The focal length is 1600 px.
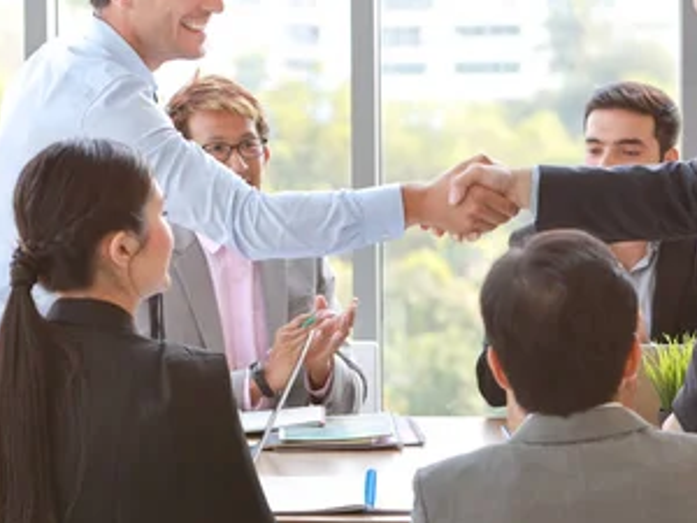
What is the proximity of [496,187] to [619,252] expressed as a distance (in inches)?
18.6

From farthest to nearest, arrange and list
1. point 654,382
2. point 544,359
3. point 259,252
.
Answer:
1. point 259,252
2. point 654,382
3. point 544,359

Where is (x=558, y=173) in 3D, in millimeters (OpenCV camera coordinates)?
(342, -143, 2586)

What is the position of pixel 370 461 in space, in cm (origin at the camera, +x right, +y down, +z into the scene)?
(4, 33, 266)

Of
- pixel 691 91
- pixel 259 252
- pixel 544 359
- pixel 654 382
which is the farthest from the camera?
pixel 691 91

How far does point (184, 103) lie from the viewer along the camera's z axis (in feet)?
11.7

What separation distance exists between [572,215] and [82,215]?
2.90 ft

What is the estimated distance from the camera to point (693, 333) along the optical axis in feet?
10.8

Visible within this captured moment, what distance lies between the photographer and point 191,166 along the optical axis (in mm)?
3025

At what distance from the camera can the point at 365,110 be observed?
4271mm

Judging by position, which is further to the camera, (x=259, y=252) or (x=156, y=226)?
(x=259, y=252)

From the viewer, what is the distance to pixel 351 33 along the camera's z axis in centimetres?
425

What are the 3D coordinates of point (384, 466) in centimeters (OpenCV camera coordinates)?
(6, 33, 262)

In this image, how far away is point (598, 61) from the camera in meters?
4.22

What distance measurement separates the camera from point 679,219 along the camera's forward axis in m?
2.61

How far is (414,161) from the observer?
14.2 ft

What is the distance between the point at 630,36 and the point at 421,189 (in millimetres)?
1222

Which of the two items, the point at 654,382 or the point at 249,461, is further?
the point at 654,382

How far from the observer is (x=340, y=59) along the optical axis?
14.1 feet

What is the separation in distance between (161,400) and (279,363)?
1.02m

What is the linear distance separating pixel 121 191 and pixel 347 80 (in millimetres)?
2277

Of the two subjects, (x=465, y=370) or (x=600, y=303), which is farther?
(x=465, y=370)

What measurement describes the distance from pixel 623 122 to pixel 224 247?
911 mm
